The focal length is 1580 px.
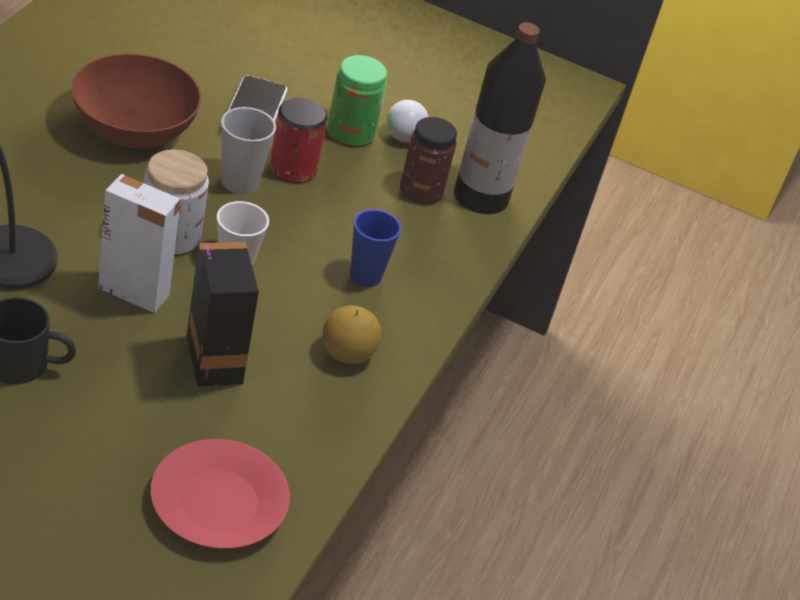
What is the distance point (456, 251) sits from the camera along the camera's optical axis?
233.2 centimetres

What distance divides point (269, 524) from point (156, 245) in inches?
16.07

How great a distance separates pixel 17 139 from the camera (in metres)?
2.331

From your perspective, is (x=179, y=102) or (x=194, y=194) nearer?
(x=194, y=194)

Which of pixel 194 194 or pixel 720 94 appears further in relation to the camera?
pixel 720 94

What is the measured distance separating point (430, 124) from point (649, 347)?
1.024m

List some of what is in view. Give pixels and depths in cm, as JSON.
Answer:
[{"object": "plate", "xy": [220, 493], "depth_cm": 191.9}, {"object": "jar", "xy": [428, 160], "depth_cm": 233.4}]

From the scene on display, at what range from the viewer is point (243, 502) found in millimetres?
1915

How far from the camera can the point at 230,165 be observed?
2.299 m

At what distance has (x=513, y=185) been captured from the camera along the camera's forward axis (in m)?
2.400

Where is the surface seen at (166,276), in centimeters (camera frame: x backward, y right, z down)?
(-210.8, -31.2, -3.1)

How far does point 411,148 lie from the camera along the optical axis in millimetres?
2346

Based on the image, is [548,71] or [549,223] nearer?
[548,71]

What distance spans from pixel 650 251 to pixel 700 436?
0.529 m

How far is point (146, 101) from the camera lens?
2435 millimetres

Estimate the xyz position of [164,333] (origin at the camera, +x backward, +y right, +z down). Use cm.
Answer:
(-210.1, -31.4, 4.5)

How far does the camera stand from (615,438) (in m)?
2.982

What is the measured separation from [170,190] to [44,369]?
30.2 cm
